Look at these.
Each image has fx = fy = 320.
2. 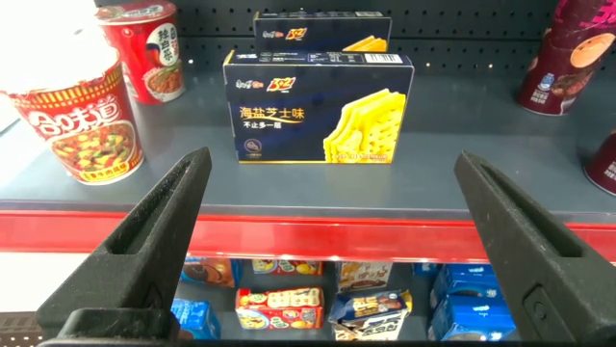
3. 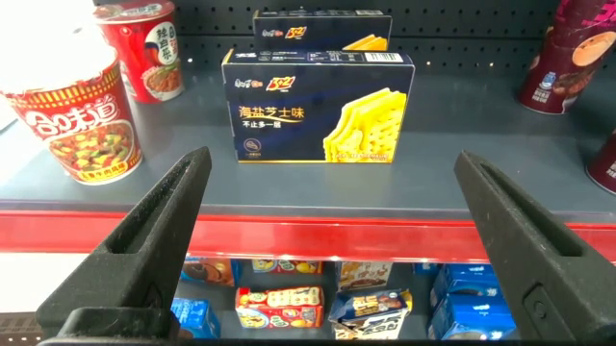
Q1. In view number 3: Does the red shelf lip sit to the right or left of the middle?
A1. Left.

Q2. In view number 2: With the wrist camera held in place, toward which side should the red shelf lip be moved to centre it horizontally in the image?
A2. Right.

